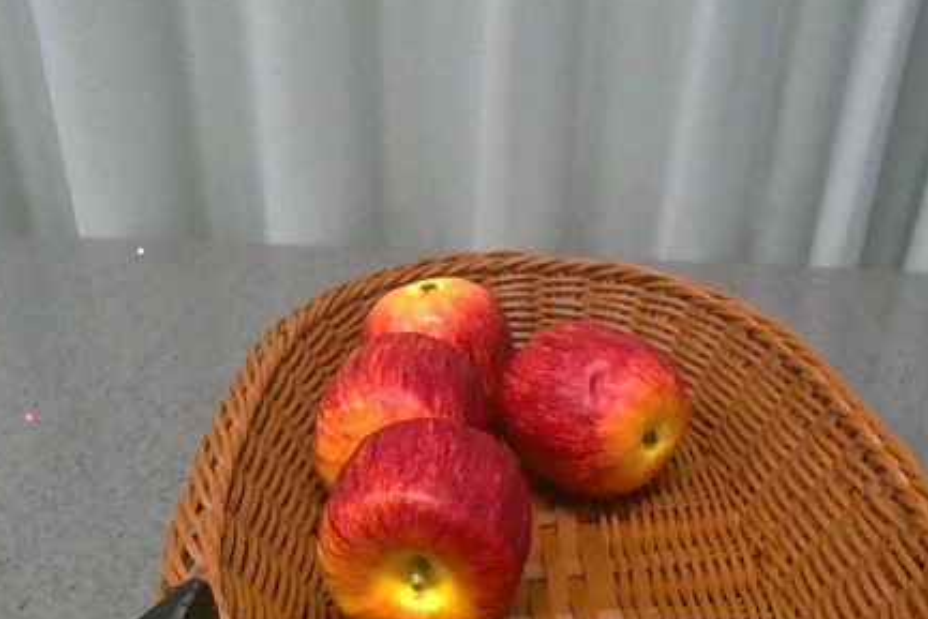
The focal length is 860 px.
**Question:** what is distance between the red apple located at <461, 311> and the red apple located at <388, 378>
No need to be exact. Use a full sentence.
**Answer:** Measured point to point, the red apple located at <461, 311> and the red apple located at <388, 378> are 67 mm apart.

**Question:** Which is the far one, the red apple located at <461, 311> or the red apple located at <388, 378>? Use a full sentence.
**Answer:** Out of the red apple located at <461, 311> and the red apple located at <388, 378>, the one further from the camera is the red apple located at <461, 311>.

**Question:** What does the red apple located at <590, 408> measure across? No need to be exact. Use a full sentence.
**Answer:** The breadth of the red apple located at <590, 408> is about 74 mm.

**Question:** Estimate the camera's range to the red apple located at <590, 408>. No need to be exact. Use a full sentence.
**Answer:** Looking through the camera, the red apple located at <590, 408> is about 325 mm away.

